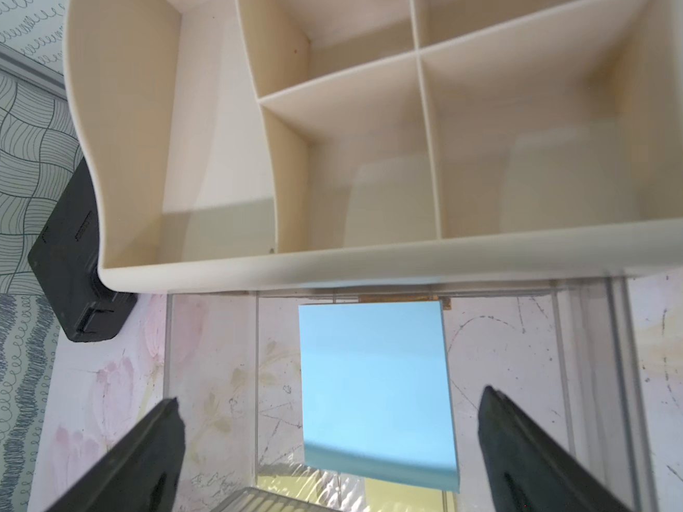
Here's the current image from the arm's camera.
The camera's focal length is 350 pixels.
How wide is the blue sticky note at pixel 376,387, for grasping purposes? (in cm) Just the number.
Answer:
7.5
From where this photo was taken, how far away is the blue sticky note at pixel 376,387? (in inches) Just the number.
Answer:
6.7
